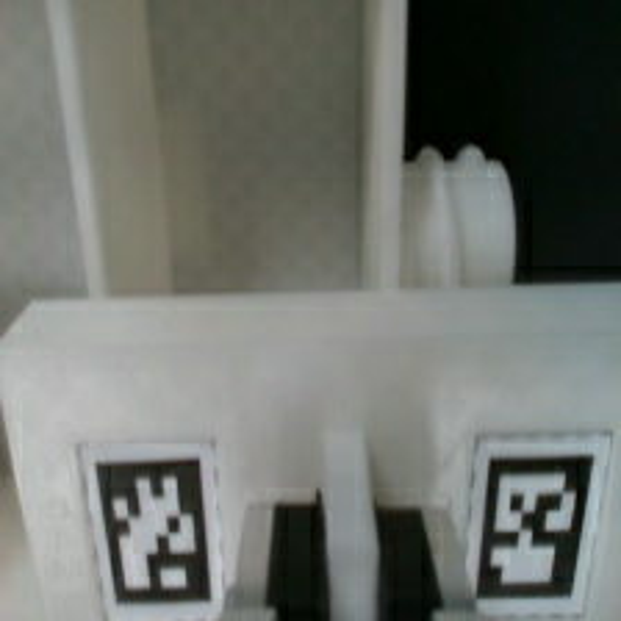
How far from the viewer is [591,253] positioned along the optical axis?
133 millimetres

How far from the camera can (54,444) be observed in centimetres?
7.4

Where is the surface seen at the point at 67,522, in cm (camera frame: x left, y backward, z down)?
(4.3, -7.7, 2.1)

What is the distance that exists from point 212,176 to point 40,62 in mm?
45

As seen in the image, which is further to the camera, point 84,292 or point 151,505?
point 84,292

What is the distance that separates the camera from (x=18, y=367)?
7.1 cm

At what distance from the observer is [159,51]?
0.389 ft

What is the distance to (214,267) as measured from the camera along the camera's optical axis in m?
0.13

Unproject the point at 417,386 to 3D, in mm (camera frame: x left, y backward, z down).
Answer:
(-17, -73, 8)

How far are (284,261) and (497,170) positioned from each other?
0.06m

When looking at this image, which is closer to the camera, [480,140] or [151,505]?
[151,505]

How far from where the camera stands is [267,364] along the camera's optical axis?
0.236 ft

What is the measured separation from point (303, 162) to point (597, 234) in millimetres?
89

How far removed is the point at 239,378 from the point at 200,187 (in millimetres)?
64

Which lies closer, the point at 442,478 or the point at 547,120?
the point at 442,478

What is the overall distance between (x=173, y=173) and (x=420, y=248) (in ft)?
0.24

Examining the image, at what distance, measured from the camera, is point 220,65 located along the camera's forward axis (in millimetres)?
119

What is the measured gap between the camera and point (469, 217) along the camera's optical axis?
93 millimetres

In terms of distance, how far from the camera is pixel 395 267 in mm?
84

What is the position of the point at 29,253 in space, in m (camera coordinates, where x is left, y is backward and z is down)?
(0.080, -0.124, -0.008)
